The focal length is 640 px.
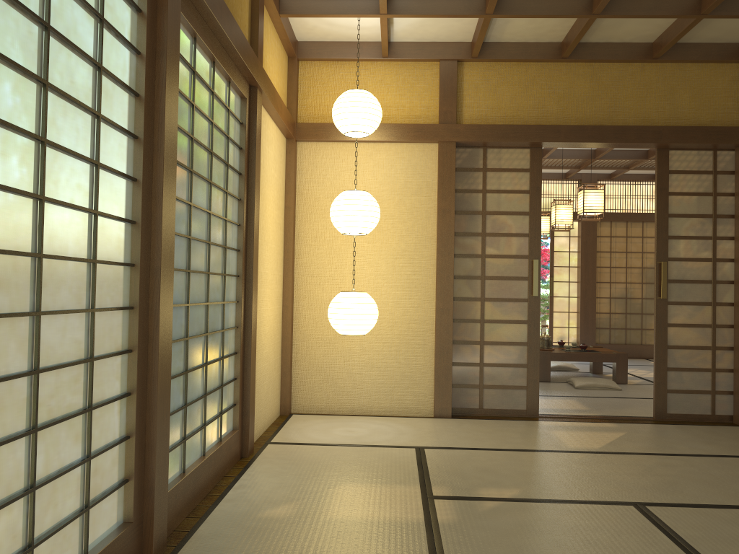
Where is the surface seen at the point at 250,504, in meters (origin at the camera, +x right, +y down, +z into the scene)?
(-0.55, 1.05, 2.96)

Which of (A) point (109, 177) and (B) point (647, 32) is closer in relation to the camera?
(A) point (109, 177)

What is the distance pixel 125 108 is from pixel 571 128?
3887 mm

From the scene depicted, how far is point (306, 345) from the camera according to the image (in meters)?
5.24

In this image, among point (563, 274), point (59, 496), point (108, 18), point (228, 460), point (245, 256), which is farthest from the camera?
point (563, 274)

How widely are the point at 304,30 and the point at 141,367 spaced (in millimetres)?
3560

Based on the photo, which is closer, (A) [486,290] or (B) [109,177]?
(B) [109,177]

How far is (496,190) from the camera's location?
533 cm

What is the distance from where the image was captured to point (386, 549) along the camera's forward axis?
97.3 inches

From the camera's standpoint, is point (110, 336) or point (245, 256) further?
point (245, 256)

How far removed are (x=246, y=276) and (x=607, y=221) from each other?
26.5 feet

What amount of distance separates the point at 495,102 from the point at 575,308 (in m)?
6.14

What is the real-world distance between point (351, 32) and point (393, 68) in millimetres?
454

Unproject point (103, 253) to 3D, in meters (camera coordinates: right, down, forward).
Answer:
(-0.84, -0.07, 2.03)

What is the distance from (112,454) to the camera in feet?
6.96

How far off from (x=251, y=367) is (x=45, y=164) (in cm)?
234

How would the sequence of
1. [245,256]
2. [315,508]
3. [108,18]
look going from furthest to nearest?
1. [245,256]
2. [315,508]
3. [108,18]

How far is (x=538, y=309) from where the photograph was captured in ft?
17.3

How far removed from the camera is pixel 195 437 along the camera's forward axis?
3018mm

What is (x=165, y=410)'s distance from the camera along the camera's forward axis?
2.41 m

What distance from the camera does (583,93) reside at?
5.20 meters

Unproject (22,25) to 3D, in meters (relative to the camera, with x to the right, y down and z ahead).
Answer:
(-0.85, -0.62, 1.57)

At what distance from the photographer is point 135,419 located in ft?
7.32
